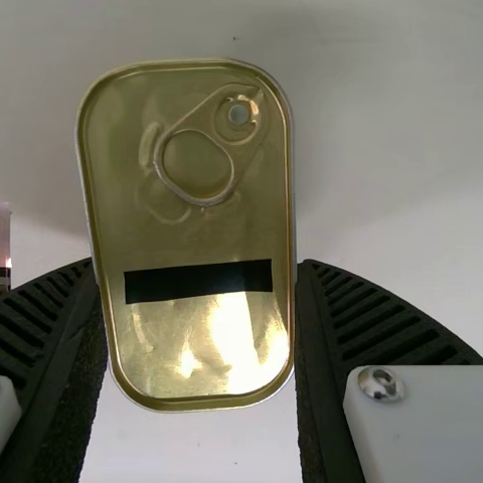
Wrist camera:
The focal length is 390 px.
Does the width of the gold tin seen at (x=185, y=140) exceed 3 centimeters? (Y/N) Y.
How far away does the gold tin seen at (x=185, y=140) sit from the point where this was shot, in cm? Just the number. 10.6
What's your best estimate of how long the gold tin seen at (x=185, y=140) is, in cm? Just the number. 10.0
